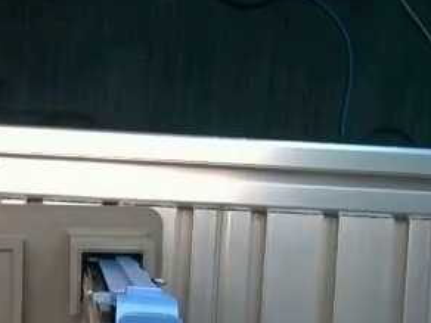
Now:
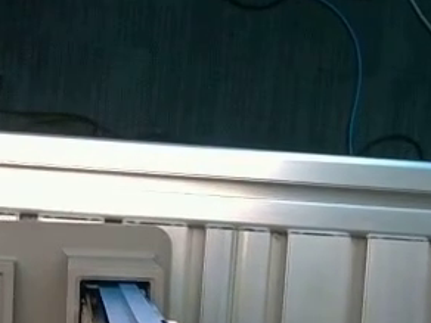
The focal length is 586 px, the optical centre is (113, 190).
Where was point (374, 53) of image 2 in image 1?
[364, 49]
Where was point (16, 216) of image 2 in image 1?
[24, 200]
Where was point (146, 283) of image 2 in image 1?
[140, 255]
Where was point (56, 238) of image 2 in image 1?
[60, 219]
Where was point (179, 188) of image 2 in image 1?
[169, 172]
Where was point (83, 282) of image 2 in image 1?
[84, 255]
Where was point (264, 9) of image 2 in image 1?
[257, 8]
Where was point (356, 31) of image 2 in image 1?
[346, 28]
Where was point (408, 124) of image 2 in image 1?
[398, 117]
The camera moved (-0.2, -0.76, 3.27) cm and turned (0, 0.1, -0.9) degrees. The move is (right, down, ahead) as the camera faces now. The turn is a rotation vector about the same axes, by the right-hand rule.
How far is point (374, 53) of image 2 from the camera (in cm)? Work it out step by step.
Match in image 1: (364, 49)
Lens distortion: small
Without the rotation = (364, 49) rotated by (0, -0.1, 0.9) degrees = (365, 53)
Disparity in x = 365 − 374 = -9 px, too small to triangulate
Estimated depth ≈ 112.1 cm
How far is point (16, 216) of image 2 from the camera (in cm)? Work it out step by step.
Match in image 1: (24, 200)
Lens distortion: small
Without the rotation = (24, 200) rotated by (0, -0.1, 0.9) degrees = (23, 199)
Disparity in y = 199 − 216 = -17 px
Pixels from centre = 199 − 190 = 9 px
Depth = (focal length × move down − pixels from centre × move ahead) ÷ disparity = (586 × (-0.76) − 9 × 3.27) ÷ (-17) = (-445.36 − 29.43) ÷ (-17) = -474.79 ÷ (-17) = 27.9 cm
